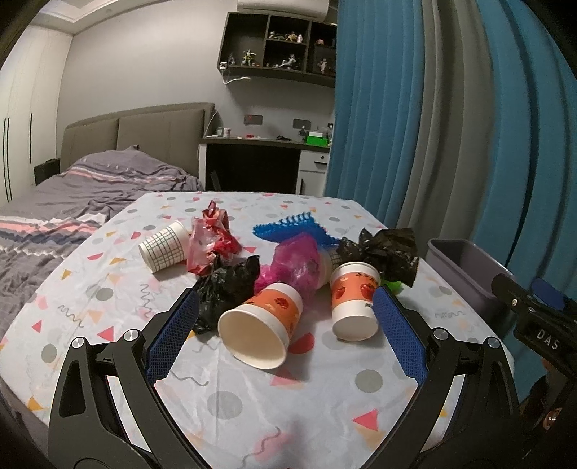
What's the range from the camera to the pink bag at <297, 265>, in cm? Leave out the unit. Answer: 26.5
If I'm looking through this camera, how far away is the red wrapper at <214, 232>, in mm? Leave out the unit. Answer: 344
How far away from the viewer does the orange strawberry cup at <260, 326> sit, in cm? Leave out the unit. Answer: 18.5
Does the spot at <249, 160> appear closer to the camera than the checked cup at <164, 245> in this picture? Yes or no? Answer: No
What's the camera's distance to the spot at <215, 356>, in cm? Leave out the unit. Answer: 20.1
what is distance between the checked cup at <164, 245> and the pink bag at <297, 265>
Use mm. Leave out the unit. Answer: 209
